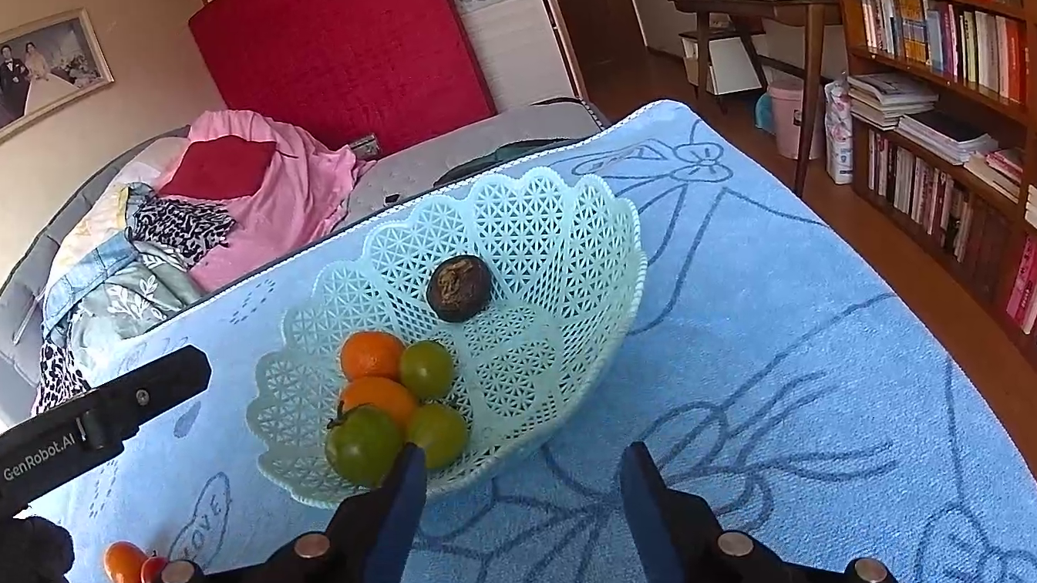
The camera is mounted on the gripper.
(1) Suppose a depth sensor's output is colored so far things are bright and near things are dark. Which of the larger green tomato seen at <363, 444> or the dark brown fruit seen at <457, 288> shows up darker?
Solution: the larger green tomato
(2) If a horizontal line swept down the image from its top edge, which would it touch first, the larger green tomato seen at <363, 444> or the dark brown fruit seen at <457, 288>?
Solution: the dark brown fruit
